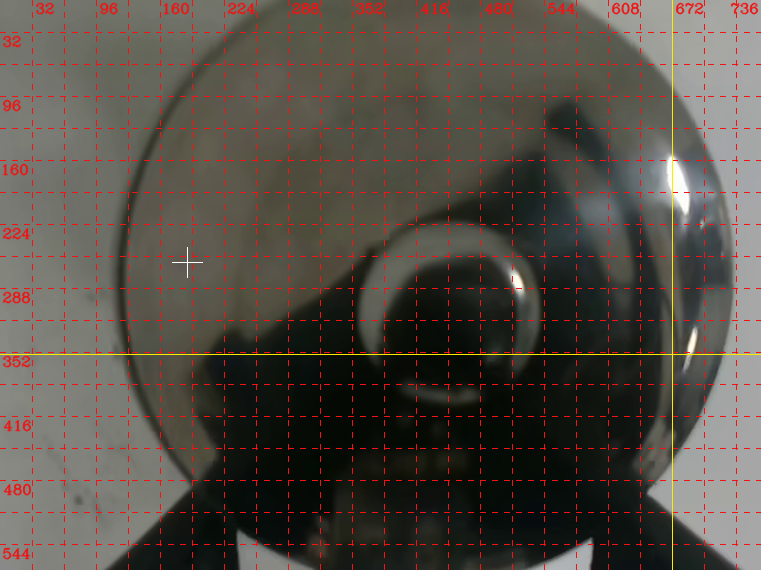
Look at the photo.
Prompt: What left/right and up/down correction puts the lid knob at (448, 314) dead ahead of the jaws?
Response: 0.2 cm to the right, 4.0 cm up.

